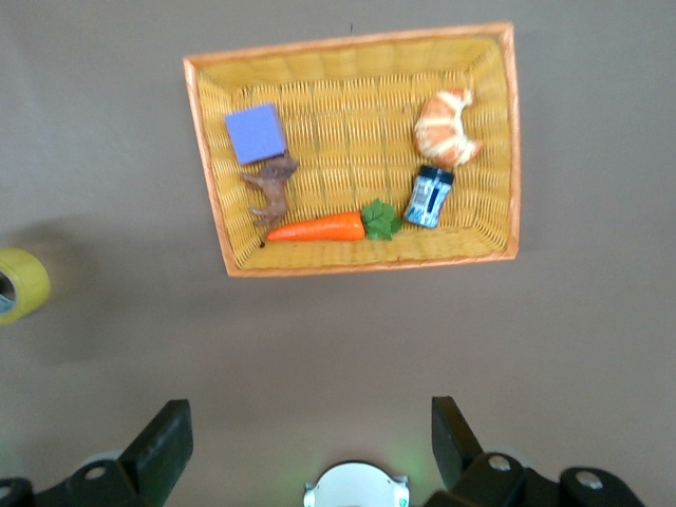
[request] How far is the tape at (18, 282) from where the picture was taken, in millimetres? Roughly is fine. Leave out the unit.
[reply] 590
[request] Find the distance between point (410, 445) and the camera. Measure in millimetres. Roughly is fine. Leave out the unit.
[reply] 682
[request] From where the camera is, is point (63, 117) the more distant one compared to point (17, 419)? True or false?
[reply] false
